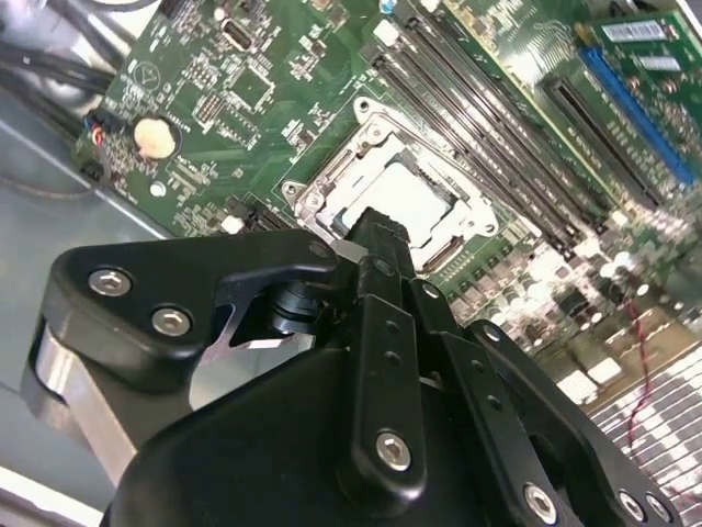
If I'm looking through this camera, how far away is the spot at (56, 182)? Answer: 0.209 meters
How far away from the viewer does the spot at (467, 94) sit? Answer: 0.207 meters
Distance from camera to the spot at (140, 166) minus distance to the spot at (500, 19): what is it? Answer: 0.030 meters
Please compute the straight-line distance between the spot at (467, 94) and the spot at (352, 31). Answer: 0.061 meters
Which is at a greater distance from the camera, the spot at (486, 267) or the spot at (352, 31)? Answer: The spot at (486, 267)
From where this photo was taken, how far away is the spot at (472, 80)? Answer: 0.204 meters
